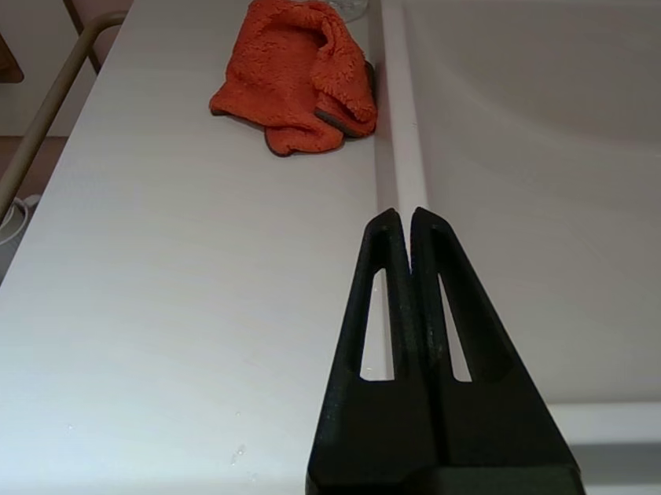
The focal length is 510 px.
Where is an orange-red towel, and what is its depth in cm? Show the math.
Location: (295, 89)
Edges: (276, 154), (334, 12)
Span in pixels = sqrt((334 - 276)^2 + (154 - 12)^2) = 153 px
True span ≈ 10.6 cm
Distance from the camera = focal length * true span / span in pixels = 510 * 10.6 / 153 = 35.3 cm
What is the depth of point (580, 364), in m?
0.325
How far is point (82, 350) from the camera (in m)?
0.269
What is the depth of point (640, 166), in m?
0.450
